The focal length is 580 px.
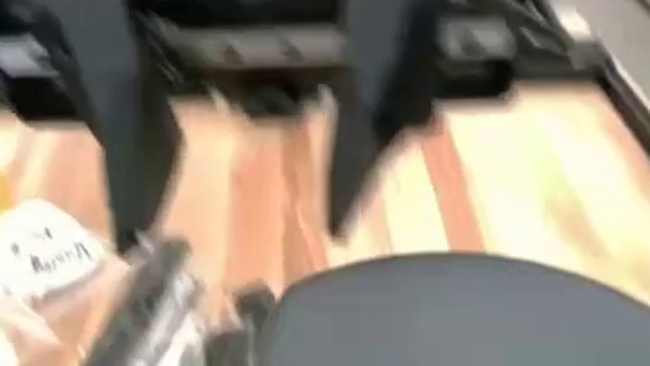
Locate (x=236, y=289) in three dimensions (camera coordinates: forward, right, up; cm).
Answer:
(43.6, -6.3, -7.9)

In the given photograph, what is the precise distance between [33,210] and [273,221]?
17.3 cm

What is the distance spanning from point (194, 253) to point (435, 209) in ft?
0.651

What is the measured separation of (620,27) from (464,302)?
10.068ft

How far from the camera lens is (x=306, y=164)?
1.801ft

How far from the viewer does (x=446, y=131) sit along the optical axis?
0.582 m

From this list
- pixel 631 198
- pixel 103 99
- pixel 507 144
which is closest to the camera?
pixel 103 99

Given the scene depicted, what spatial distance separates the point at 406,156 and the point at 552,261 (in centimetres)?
17.4

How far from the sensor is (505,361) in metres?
0.062

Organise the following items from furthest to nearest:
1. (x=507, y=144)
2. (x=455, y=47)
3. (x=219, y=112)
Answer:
1. (x=219, y=112)
2. (x=507, y=144)
3. (x=455, y=47)

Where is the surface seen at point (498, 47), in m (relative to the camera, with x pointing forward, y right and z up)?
(0.199, 0.060, 0.047)

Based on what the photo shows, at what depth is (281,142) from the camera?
57.5 centimetres

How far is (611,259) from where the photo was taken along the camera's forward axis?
44.1 centimetres

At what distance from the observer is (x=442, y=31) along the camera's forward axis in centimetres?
19.1

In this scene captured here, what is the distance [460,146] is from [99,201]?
32.4 cm

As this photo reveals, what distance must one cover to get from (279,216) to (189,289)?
0.100 m

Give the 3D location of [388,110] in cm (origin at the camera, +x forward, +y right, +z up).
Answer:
(18.0, 2.0, 2.2)

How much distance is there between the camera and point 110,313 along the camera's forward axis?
0.425 m

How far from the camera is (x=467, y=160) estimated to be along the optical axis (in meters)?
0.545

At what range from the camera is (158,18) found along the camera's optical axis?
0.202m

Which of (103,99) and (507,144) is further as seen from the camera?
(507,144)

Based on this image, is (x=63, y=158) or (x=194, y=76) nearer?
(x=194, y=76)

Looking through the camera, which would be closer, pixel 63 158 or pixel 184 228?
pixel 184 228
